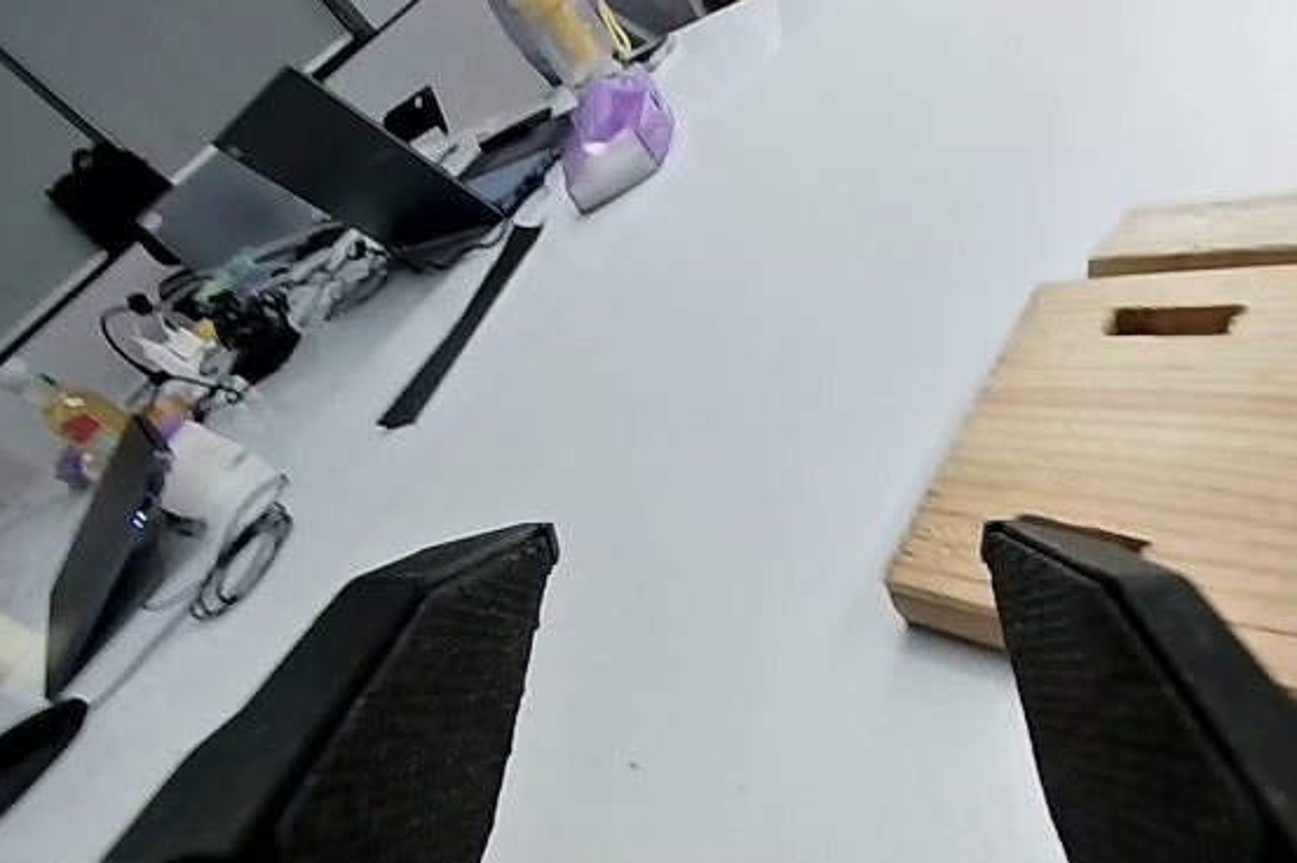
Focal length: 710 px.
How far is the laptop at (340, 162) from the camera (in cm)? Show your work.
Physical size ≈ 33.7 cm
Endpoints: (223, 133), (514, 206)
Size in the image = sqrt((514 - 223)^2 + (206 - 133)^2) = 300 px
Distance from the camera = focal length * physical size / size in the image = 710 * 33.7 / 300 = 79.8 cm
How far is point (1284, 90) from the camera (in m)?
0.293
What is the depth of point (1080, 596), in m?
0.073
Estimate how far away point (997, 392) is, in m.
0.236
